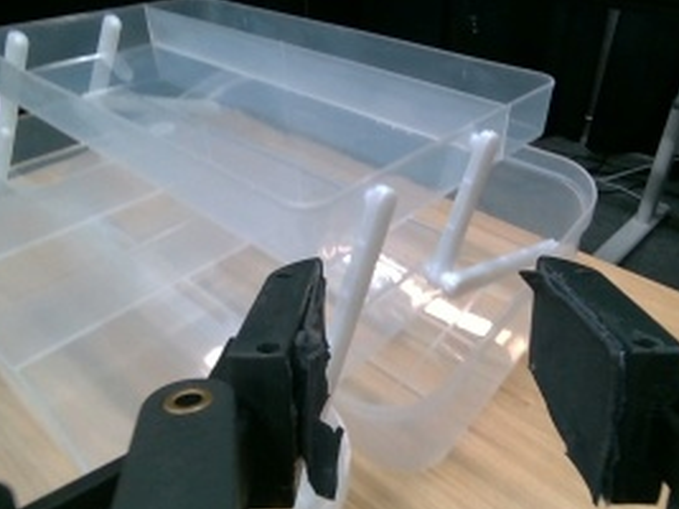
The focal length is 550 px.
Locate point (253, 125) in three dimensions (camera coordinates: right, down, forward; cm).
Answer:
(-5.1, -7.6, 33.5)

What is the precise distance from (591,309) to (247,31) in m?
0.295

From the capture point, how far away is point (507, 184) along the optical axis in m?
0.350

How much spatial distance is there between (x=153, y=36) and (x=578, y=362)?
14.49 inches

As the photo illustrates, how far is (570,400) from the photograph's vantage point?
83 mm

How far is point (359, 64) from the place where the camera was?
280 mm

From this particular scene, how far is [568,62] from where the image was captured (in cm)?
197.2

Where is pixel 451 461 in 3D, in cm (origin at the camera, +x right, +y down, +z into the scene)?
(6.4, 11.8, 31.0)

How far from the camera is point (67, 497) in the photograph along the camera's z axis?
0.211ft

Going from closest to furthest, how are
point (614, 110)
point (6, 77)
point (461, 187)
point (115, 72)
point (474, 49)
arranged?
1. point (461, 187)
2. point (6, 77)
3. point (115, 72)
4. point (474, 49)
5. point (614, 110)

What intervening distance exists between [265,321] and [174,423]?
0.069 feet

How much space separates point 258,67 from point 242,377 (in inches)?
11.15

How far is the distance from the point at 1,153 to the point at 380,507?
30.4 cm

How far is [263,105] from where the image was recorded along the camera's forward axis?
33.1 cm

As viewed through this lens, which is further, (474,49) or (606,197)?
(606,197)

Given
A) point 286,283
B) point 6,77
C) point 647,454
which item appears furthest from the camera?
point 6,77

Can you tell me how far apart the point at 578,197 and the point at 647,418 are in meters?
0.267

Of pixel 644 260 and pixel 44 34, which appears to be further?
pixel 644 260

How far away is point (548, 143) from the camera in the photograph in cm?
212.0

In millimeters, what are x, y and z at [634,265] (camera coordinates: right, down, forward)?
(822, 32, 1477)

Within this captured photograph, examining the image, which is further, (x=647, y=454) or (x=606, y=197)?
(x=606, y=197)

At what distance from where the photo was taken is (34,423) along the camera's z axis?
349 millimetres

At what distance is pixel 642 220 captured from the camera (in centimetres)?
158.9
